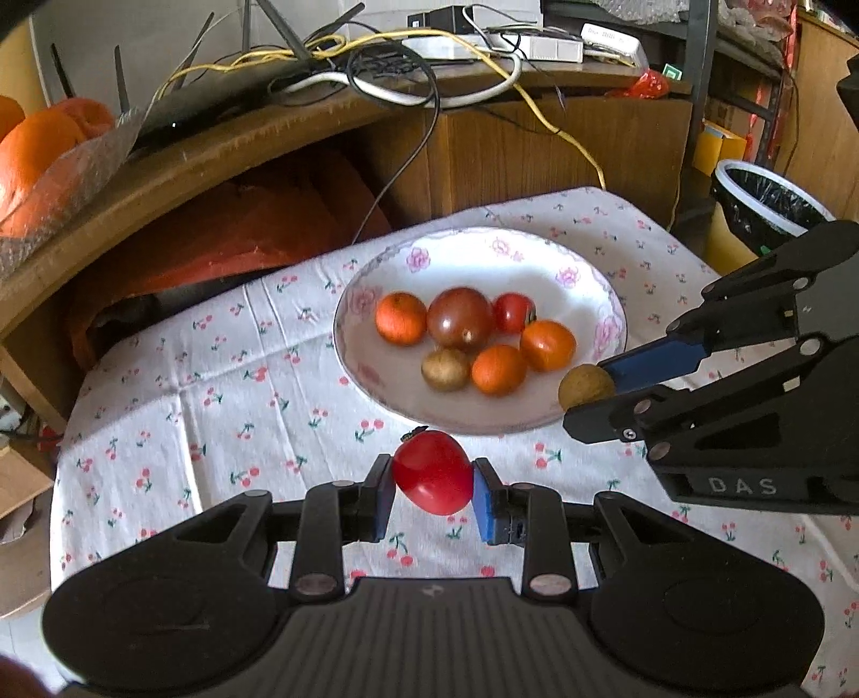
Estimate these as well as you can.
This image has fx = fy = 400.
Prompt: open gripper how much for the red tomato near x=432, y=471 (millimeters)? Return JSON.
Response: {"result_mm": 34}

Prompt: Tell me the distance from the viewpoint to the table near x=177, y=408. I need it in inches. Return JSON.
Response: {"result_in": 9.4}

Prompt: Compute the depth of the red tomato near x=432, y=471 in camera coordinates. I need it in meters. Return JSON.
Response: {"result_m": 0.141}

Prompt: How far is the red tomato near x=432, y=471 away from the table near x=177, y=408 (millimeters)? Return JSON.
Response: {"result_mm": 204}

